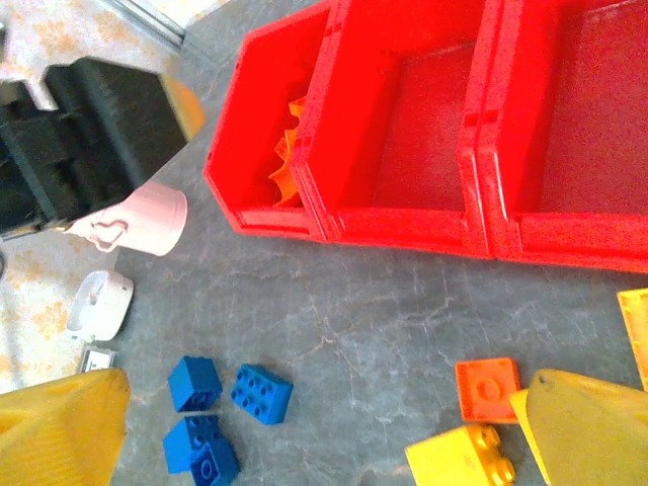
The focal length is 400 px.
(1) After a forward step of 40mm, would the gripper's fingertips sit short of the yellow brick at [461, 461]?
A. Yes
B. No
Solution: A.
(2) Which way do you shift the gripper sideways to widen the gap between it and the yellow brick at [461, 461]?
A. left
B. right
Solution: A.
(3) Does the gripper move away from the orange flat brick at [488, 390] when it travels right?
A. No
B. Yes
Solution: A.
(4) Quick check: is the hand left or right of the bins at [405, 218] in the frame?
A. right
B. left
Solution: B.
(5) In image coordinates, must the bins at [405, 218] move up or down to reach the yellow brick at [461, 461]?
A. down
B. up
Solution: A.
